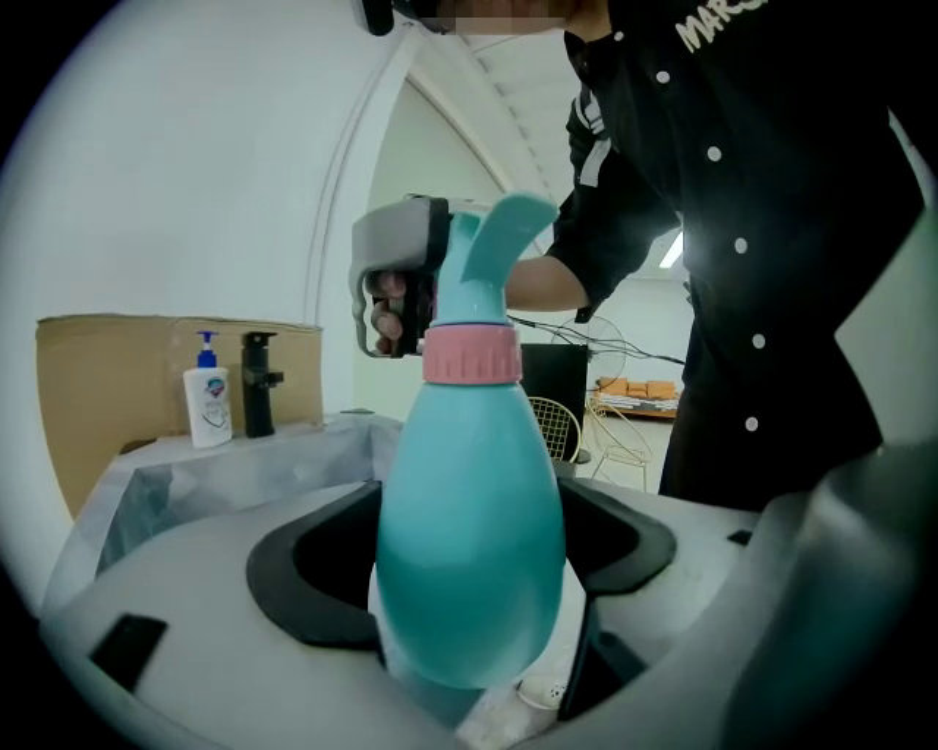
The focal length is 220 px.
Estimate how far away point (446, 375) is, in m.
0.079
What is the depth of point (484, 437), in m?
0.074
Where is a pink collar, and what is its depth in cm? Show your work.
Pixel: (472, 356)
Endpoints: (424, 354), (519, 354)
Size in the image = 519 - 424 = 95 px
Physical size ≈ 3.7 cm
Depth = focal length × physical size / size in the image = 220 × 3.7 / 95 = 8.6 cm
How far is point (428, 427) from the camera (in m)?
0.078
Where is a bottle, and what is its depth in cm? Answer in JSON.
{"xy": [469, 485], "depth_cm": 6.9}
